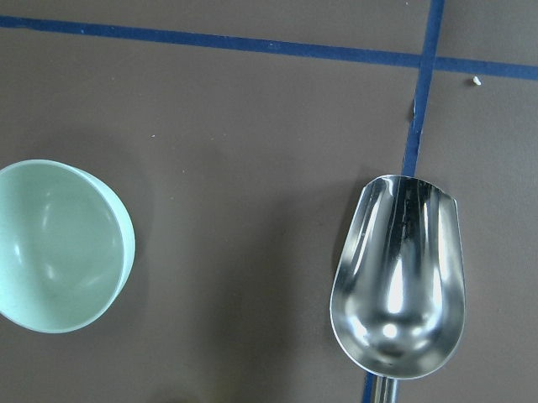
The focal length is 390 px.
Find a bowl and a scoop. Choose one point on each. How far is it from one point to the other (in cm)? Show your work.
Bowl: pixel (58, 243), depth ≈ 34.8 cm
Scoop: pixel (398, 286), depth ≈ 29.7 cm
Offset across the image ≈ 28.9 cm
Depth offset = 34.8 − 29.7 = 5.1 cm
Distance = √(offset across the image² + depth offset²) = √(28.9² + 5.1²) = 29.3 cm
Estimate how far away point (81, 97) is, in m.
0.343
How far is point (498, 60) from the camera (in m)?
0.295
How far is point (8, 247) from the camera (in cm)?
33.5
